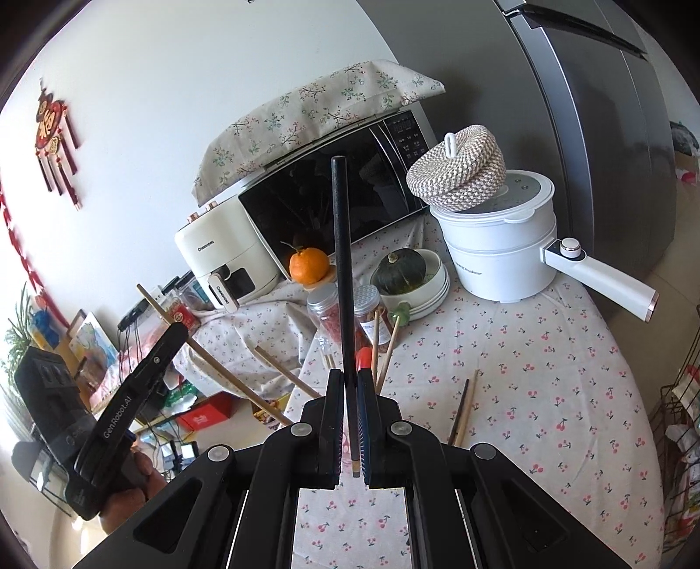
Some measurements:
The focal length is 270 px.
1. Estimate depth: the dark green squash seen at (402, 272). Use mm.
490 millimetres
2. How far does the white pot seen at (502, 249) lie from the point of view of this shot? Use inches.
14.1 inches
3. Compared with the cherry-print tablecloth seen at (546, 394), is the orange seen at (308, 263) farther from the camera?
Yes
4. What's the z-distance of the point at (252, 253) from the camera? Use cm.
68.4 centimetres
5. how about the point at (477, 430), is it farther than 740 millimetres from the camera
No
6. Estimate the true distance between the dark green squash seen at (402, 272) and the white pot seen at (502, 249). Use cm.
19.2 centimetres
